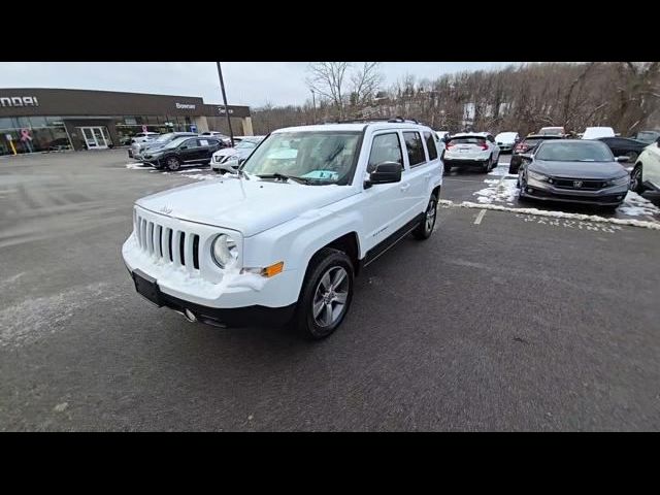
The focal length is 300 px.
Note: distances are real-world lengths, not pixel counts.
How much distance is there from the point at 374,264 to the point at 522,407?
2562 millimetres

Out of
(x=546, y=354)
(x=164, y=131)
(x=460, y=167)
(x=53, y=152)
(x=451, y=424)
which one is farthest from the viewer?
(x=164, y=131)

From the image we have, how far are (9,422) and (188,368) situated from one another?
42.4 inches

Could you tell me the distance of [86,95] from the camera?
33.5m

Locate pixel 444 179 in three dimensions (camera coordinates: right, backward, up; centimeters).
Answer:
(433, -1134, 254)

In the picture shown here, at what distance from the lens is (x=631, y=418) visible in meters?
1.93

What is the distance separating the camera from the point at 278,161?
343cm

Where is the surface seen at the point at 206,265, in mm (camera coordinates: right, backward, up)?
(-856, -2094, -125)

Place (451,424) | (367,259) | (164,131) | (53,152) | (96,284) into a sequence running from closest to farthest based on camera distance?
(451,424) → (367,259) → (96,284) → (53,152) → (164,131)

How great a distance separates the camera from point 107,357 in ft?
8.57

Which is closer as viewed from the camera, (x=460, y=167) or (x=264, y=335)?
(x=264, y=335)

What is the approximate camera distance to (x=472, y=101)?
3900 cm

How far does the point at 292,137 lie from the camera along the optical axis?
3670mm

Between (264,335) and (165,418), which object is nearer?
(165,418)

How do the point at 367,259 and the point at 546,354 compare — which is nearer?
the point at 546,354

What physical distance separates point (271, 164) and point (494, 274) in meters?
3.17

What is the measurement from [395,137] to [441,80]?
4560 centimetres

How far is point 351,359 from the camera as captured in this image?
2535 millimetres

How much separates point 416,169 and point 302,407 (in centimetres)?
344

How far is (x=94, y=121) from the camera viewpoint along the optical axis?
3525cm

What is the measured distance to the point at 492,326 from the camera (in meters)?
2.92

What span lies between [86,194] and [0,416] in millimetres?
10451

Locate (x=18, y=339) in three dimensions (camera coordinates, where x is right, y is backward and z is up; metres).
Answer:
(-2.95, -2.85, -0.87)
